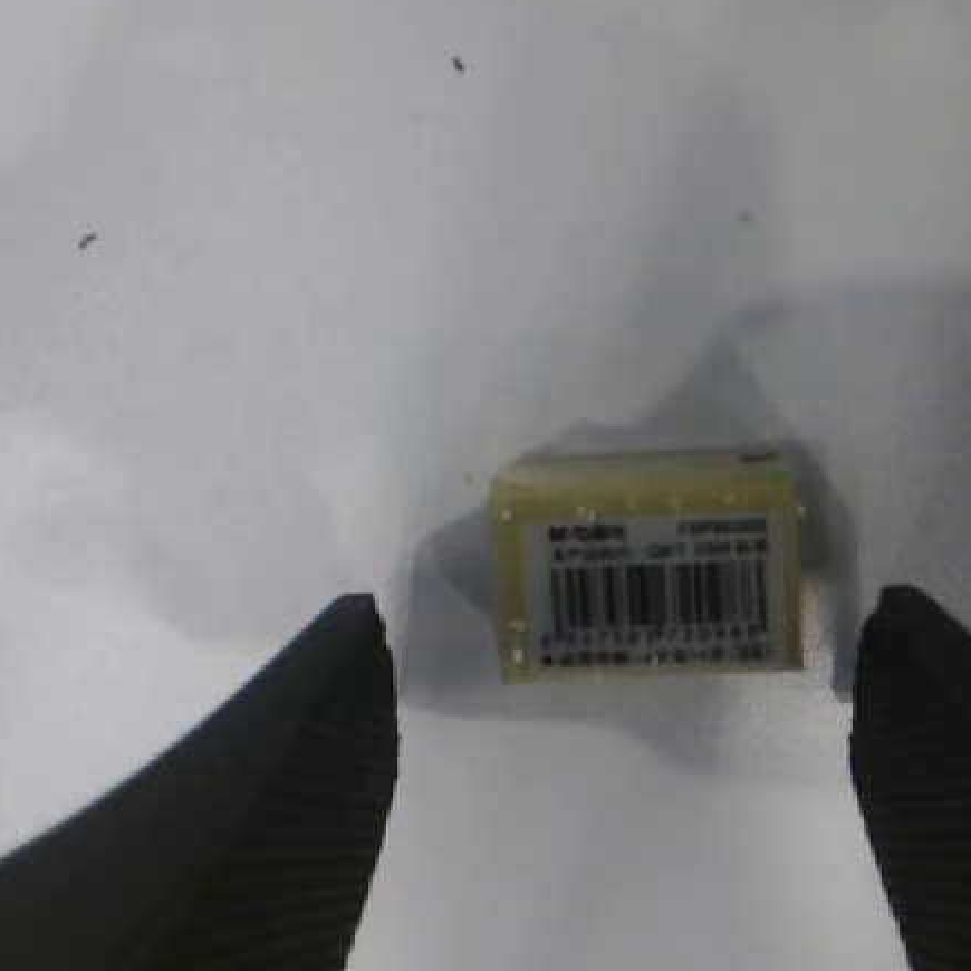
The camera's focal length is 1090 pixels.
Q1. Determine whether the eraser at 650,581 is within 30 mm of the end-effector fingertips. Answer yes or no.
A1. yes

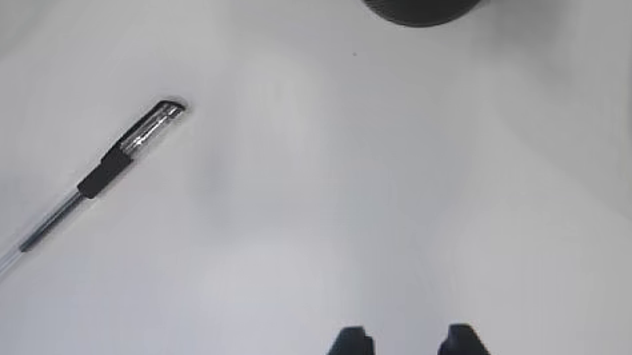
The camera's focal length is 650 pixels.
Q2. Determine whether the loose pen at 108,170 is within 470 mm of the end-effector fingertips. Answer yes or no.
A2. yes

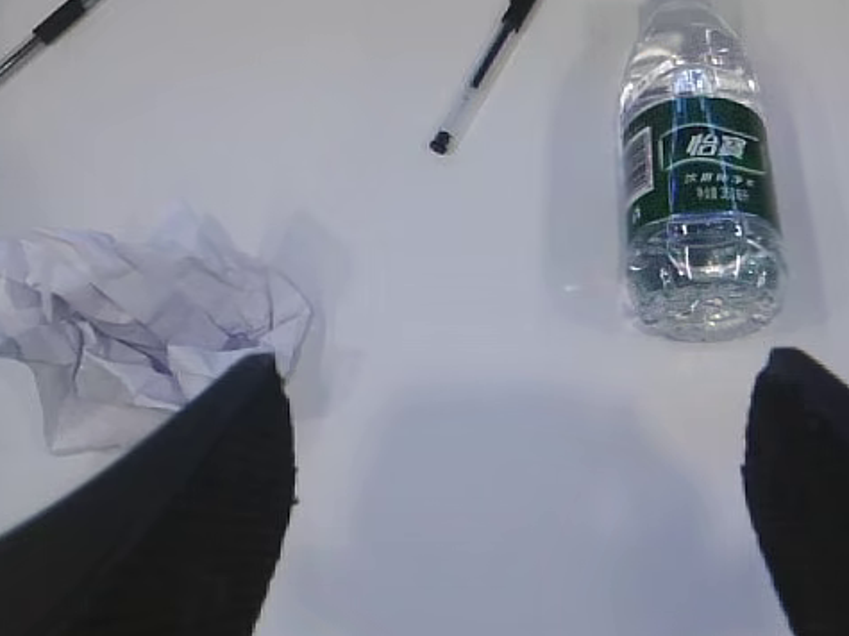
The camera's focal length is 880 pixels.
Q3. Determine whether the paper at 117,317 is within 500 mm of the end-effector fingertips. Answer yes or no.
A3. yes

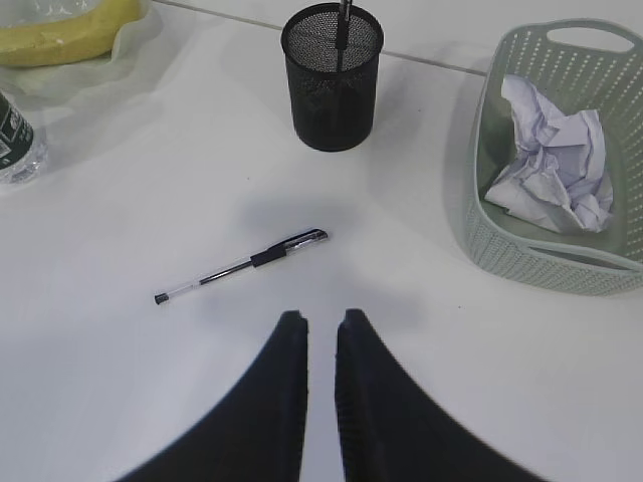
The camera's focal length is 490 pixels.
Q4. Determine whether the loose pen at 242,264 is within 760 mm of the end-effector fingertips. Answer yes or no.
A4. yes

